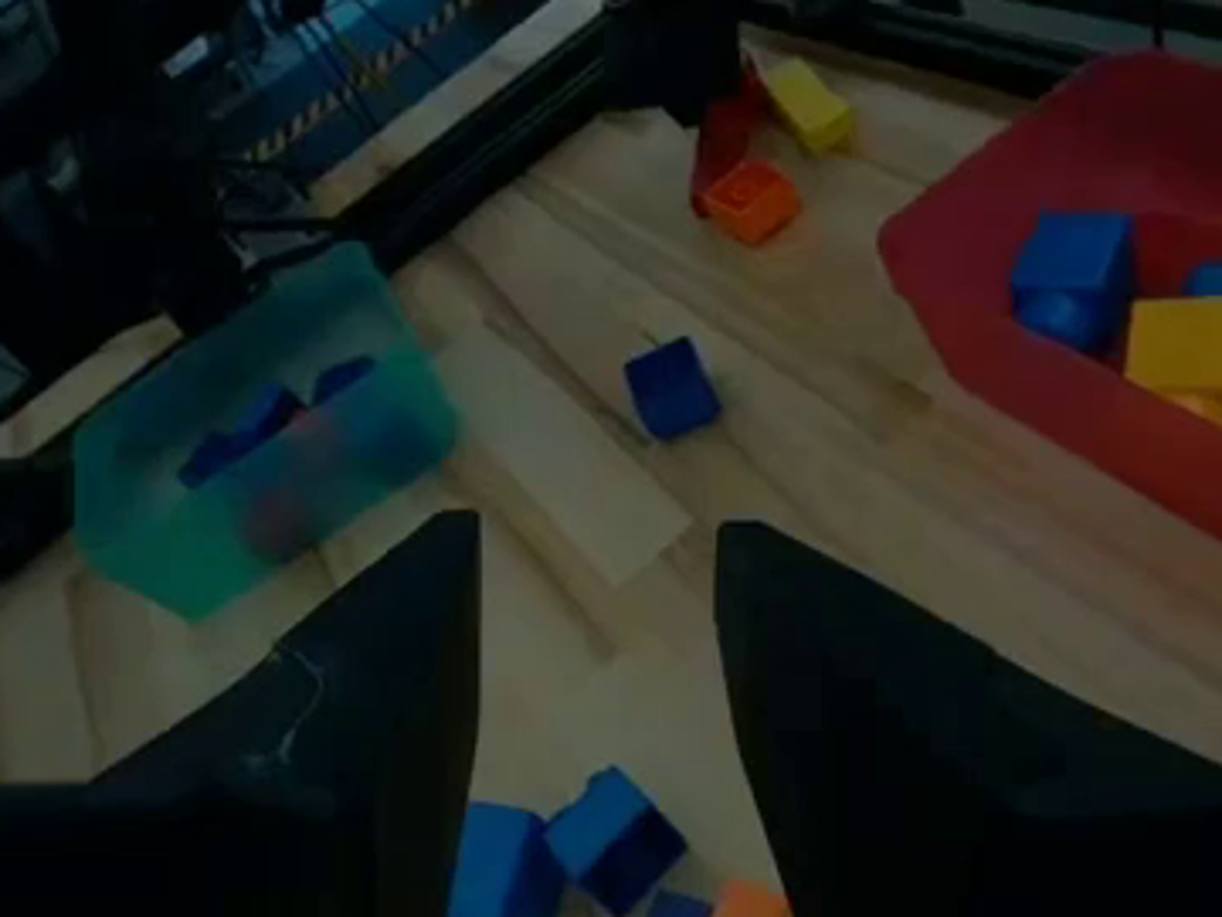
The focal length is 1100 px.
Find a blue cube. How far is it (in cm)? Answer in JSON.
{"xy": [612, 837], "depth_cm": 32.3}
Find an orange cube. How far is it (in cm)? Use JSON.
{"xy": [755, 195], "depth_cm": 52.2}
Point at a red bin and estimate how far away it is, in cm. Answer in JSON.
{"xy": [1162, 137], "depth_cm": 40.1}
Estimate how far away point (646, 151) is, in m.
0.636
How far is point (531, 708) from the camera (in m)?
0.408
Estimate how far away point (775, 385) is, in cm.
46.0
